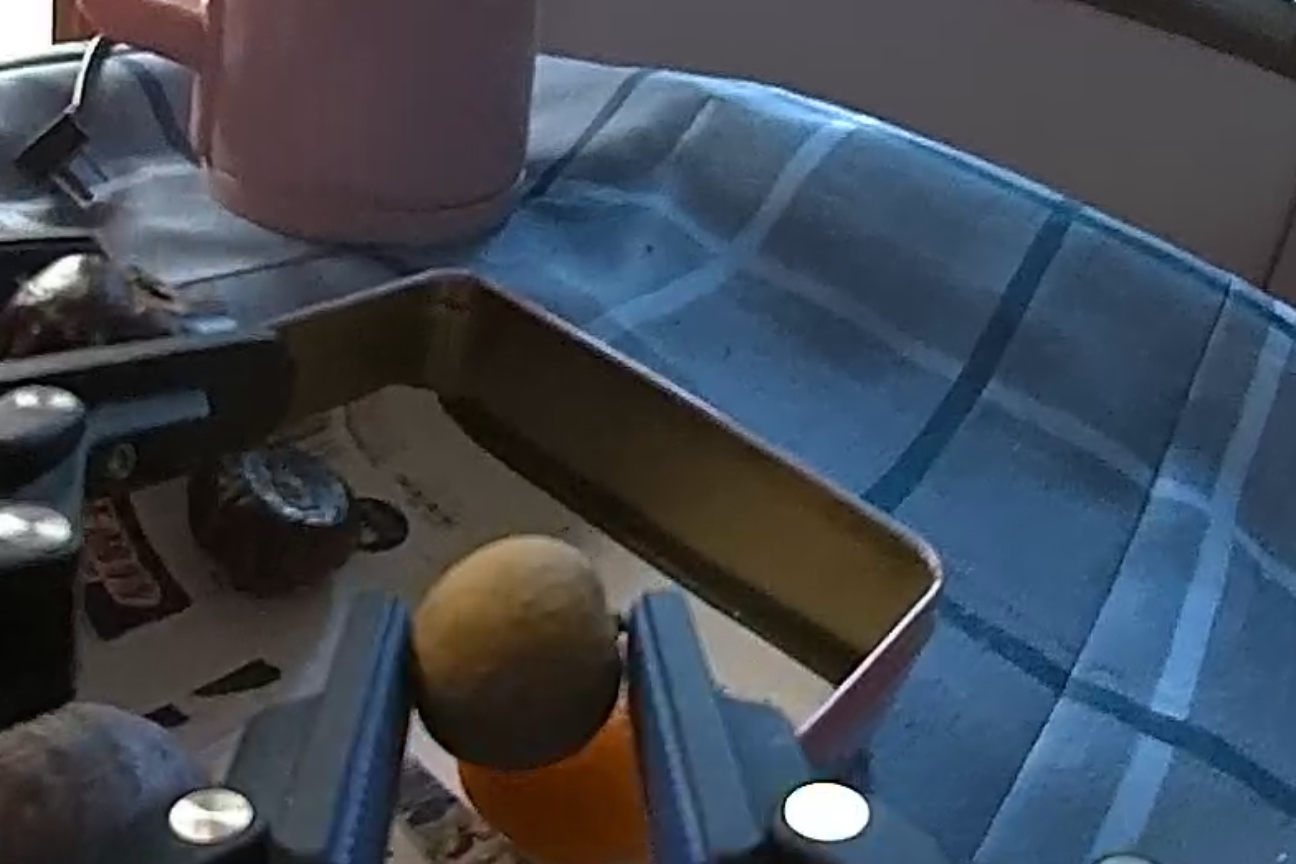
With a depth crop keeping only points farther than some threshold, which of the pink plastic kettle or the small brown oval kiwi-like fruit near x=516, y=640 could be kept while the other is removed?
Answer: The pink plastic kettle.
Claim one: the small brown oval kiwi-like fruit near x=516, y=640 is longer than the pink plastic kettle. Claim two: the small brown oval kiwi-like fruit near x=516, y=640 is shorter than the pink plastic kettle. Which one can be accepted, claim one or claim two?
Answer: Claim two.
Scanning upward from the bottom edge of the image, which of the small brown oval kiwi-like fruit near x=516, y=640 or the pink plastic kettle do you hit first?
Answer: The small brown oval kiwi-like fruit.
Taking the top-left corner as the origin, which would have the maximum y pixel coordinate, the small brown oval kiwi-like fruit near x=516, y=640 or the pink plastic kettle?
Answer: The small brown oval kiwi-like fruit.
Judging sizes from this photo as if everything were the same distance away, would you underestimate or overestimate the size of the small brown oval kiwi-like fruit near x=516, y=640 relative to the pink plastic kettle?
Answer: Overestimate.
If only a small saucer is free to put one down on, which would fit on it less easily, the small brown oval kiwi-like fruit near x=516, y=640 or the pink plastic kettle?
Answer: The pink plastic kettle.
